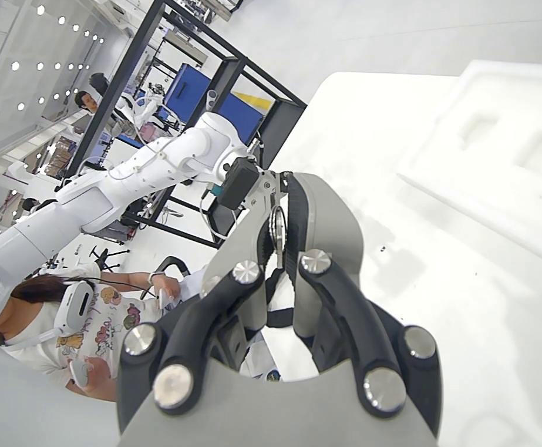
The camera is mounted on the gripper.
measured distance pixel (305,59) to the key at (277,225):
2376 millimeters
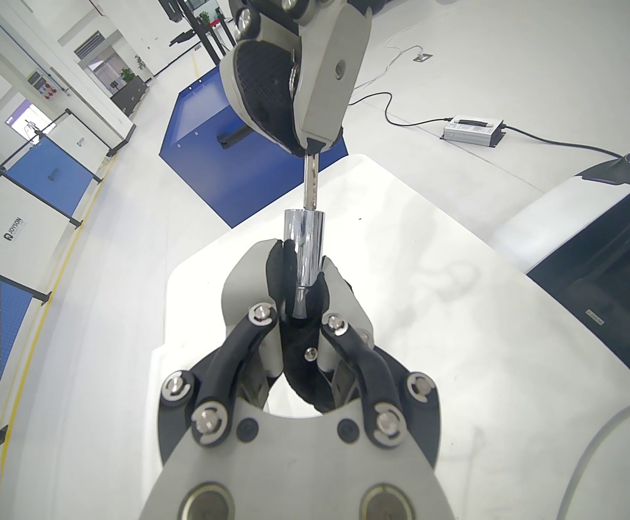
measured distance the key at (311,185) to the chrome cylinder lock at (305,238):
25 millimeters
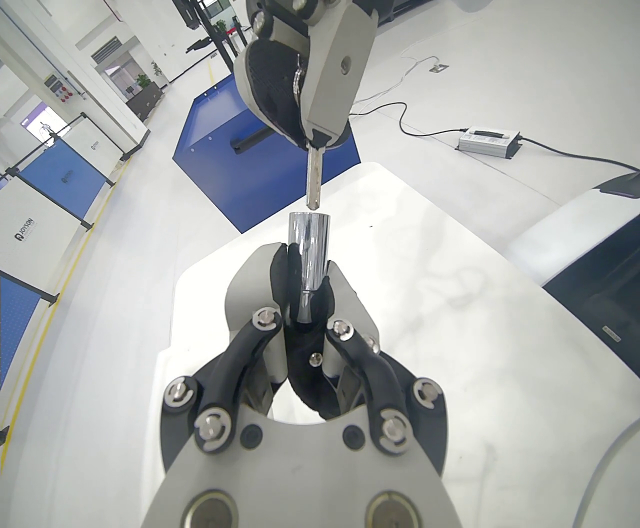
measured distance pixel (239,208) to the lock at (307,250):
614 millimeters
